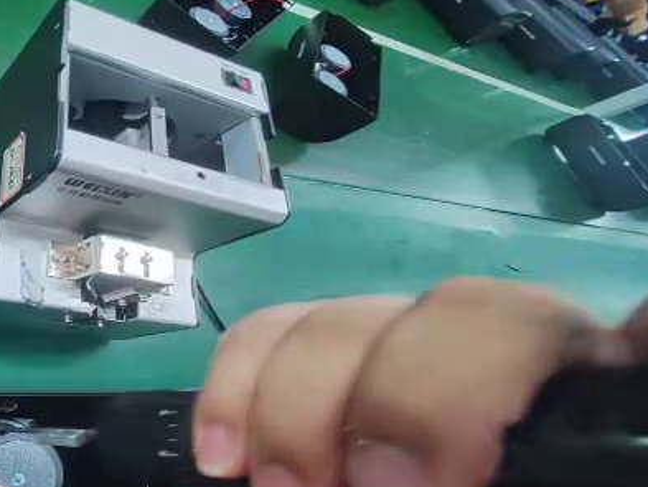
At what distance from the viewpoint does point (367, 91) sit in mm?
684

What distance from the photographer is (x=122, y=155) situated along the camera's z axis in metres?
0.205

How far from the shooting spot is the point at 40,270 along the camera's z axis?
218 millimetres

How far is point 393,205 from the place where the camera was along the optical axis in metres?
0.778

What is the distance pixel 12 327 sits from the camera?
242 mm

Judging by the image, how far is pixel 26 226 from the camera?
0.223m

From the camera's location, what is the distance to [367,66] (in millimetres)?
724

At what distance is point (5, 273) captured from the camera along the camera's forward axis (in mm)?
202
